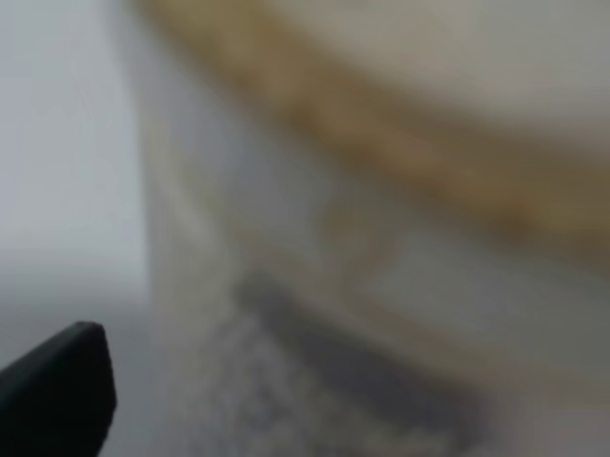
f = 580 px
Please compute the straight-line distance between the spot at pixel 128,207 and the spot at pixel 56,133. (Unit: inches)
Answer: 1.1 in
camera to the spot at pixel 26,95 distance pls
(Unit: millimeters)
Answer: 148 mm
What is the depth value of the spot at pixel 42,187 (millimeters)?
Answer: 131 mm
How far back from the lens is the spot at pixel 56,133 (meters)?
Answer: 0.141 m
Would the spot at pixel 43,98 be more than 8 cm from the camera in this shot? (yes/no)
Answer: yes
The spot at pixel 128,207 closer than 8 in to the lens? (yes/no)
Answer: yes
